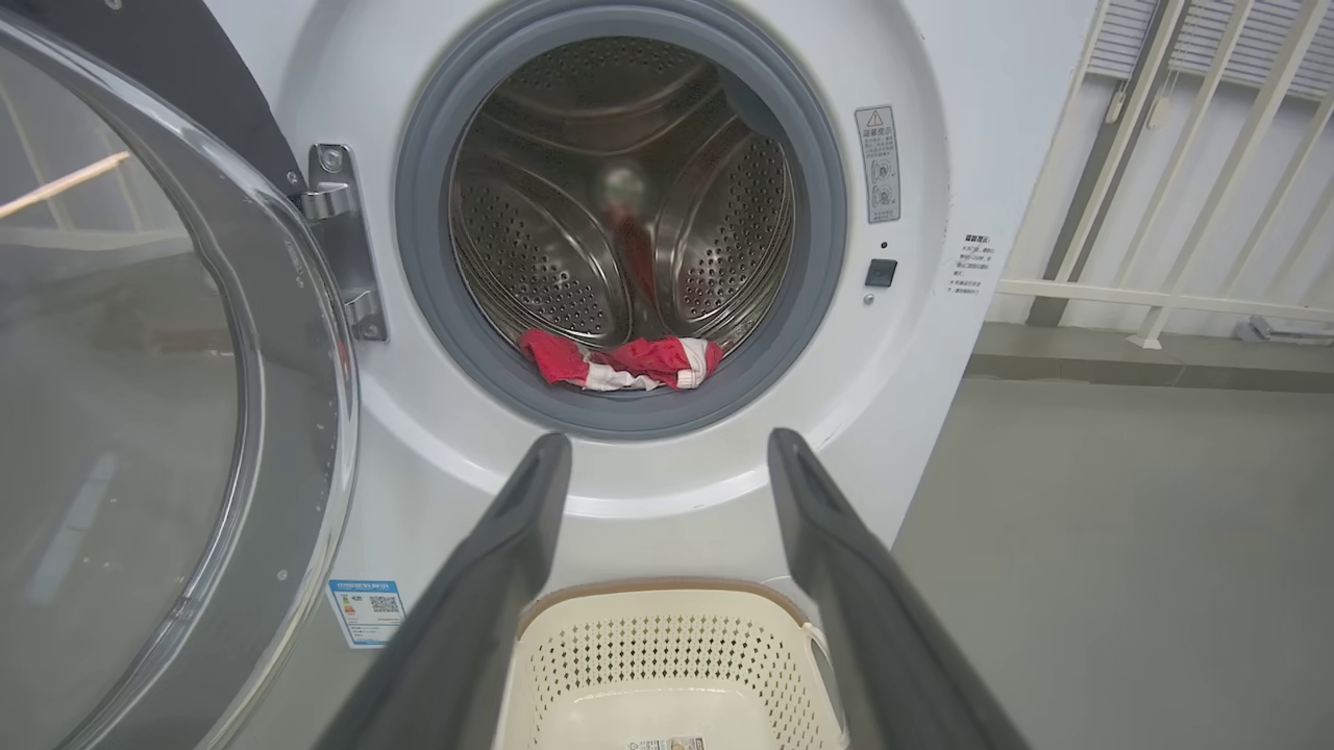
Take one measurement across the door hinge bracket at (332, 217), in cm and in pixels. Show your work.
Actual size ≈ 13.7 cm
Opposite edges: (317, 144), (357, 338)
Size in pixels = √((357 − 317)² + (338 − 144)²) = 198 px
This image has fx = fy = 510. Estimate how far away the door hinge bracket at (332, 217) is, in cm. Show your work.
Depth = focal length × actual size / size in pixels = 510 × 13.7 / 198 = 35.3 cm
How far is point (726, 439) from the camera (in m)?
0.48
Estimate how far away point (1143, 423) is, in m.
1.25
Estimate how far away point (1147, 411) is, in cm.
129.6
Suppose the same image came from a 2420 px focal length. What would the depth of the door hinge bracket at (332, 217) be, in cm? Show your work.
Depth = focal length × actual size / size in pixels = 2420 × 13.7 / 198 = 167.4 cm
